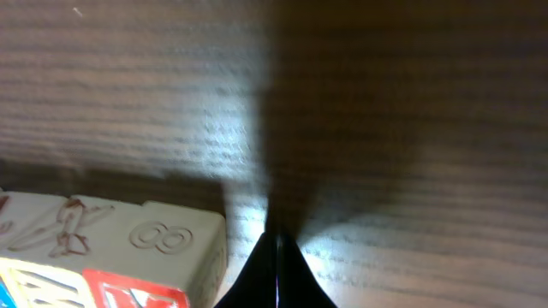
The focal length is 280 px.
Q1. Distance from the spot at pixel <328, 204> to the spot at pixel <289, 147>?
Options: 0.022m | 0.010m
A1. 0.022m

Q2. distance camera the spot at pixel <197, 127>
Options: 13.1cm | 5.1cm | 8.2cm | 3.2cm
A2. 8.2cm

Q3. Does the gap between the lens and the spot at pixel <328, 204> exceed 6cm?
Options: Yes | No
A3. Yes

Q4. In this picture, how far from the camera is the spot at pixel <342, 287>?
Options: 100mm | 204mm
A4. 100mm

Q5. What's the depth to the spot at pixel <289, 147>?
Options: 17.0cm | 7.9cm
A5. 7.9cm

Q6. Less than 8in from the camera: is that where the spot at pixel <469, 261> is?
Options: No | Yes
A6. Yes

